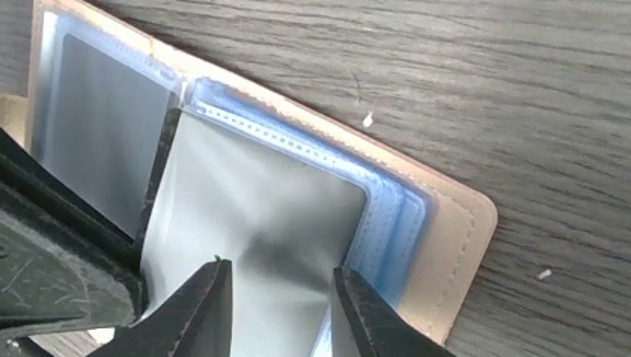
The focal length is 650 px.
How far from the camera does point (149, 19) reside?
0.18m

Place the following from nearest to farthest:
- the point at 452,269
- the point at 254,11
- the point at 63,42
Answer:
1. the point at 452,269
2. the point at 254,11
3. the point at 63,42

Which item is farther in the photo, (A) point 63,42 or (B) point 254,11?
(A) point 63,42

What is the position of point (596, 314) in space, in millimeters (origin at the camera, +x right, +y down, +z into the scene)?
(53, 26, 124)

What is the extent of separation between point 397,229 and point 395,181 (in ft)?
0.04

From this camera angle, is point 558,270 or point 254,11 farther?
point 254,11

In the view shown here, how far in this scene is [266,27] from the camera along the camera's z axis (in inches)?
6.29

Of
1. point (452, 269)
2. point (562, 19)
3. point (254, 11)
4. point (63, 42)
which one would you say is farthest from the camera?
point (63, 42)

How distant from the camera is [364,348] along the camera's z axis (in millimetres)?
95

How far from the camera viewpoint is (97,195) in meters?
0.20

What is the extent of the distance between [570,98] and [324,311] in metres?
0.07

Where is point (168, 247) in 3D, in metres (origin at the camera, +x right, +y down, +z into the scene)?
(-0.040, 0.019, 0.172)

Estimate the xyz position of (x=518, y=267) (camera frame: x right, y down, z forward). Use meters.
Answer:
(0.041, 0.018, 0.131)

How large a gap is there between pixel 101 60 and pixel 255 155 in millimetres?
68

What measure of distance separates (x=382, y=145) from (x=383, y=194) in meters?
0.01

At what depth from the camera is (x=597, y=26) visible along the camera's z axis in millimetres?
115

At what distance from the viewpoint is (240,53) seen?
166 mm

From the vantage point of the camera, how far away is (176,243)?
0.563 ft

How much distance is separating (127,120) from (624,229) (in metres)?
0.13

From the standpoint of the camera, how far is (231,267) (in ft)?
0.51

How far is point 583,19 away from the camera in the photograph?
116 mm

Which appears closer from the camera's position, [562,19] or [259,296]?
[562,19]

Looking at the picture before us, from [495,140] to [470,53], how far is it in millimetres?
18
